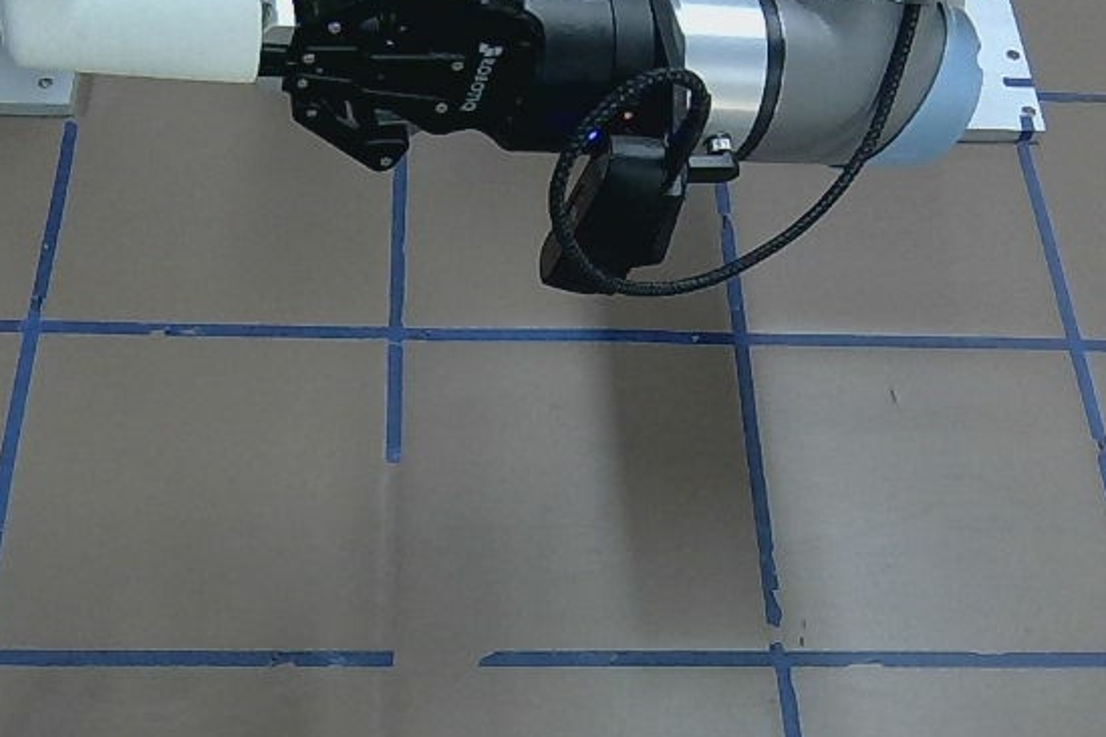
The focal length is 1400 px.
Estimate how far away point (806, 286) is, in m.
1.002
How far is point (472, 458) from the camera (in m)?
0.924
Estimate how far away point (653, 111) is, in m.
0.573
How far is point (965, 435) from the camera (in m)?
0.947
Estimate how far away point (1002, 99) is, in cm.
108.4
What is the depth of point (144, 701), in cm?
83.1
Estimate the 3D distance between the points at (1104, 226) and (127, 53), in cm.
80.1
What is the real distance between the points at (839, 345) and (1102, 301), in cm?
20.1
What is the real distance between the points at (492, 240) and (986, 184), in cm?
38.0
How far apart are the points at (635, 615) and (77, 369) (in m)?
0.407
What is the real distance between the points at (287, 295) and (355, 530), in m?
0.191
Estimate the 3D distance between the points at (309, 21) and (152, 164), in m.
0.543
